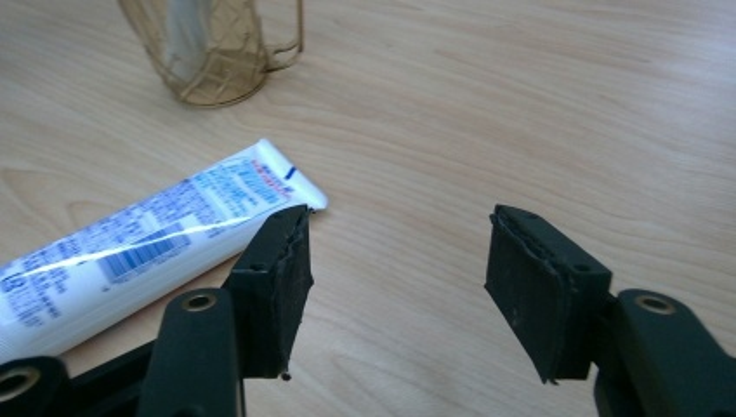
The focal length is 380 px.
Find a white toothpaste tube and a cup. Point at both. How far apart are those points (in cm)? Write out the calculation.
White toothpaste tube: at (80, 282), depth ≈ 13.9 cm
Cup: at (200, 35), depth ≈ 22.1 cm
Offset across the image ≈ 12.9 cm
Depth offset = 22.1 − 13.9 = 8.2 cm
Straight-line distance = √(offset across the image² + depth offset²) = √(12.9² + 8.2²) = 15.3 cm
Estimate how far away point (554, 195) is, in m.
0.199
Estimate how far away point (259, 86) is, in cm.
25.5
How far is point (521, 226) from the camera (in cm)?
8.9
